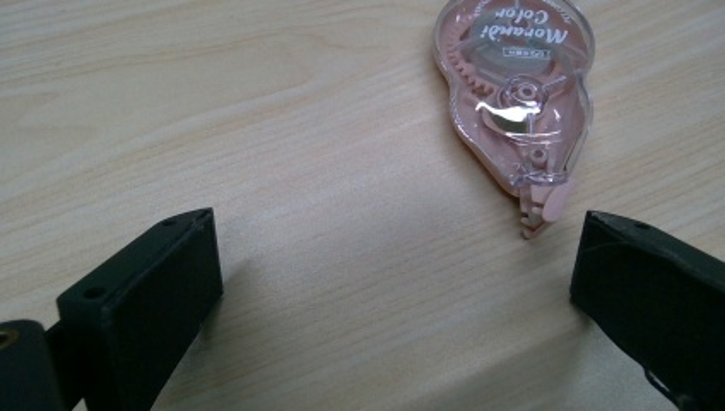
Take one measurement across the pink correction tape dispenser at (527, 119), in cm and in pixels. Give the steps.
Physical size ≈ 4.2 cm
Edge pixels: (452, 119), (589, 119)
Size in pixels = 589 - 452 = 137 px
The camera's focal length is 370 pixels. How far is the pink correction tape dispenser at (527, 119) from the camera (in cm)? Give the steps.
Distance = focal length · physical size / size in pixels = 370 · 4.2 / 137 = 11.3 cm
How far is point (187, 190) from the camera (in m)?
0.113
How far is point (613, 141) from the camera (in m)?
0.120
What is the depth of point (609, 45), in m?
0.140
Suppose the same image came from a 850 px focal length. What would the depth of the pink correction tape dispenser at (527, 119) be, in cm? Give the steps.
Distance = focal length · physical size / size in pixels = 850 · 4.2 / 137 = 26.1 cm
